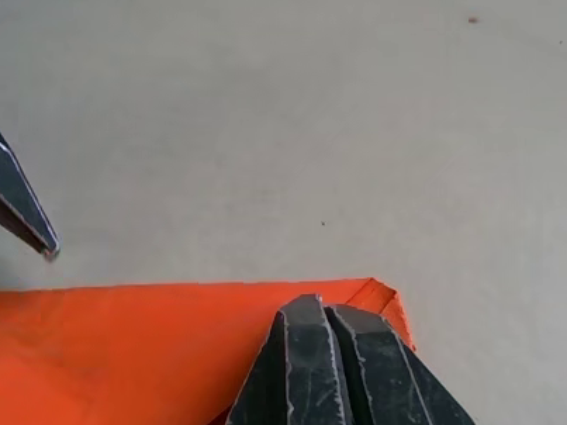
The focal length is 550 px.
How far away from the viewer does the spot at pixel <501, 248> sit, in cm? Leave out the unit. 12.8
Is it the case that the spot at pixel <432, 356> is closer to the camera than the spot at pixel <211, 225>? yes
How far away from the viewer does the spot at pixel <462, 175> sit, in cm? Leave out the unit. 14.6
